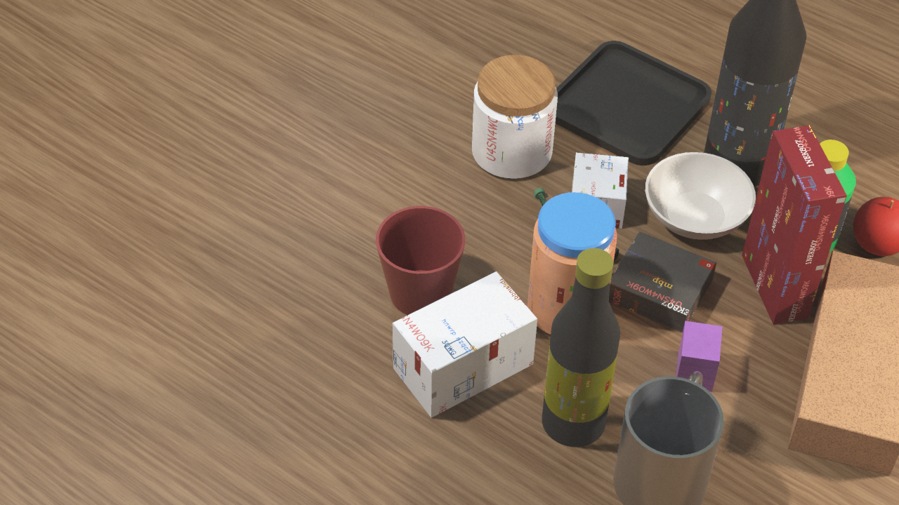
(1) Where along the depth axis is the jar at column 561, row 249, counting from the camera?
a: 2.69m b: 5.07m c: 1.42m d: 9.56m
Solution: c
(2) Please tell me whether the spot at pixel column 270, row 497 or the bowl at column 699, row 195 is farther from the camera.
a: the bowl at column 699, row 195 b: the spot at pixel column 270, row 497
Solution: a
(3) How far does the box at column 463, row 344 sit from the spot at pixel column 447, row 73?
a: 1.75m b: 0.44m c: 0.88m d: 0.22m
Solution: b
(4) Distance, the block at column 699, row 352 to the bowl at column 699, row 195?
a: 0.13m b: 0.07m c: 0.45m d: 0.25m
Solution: d
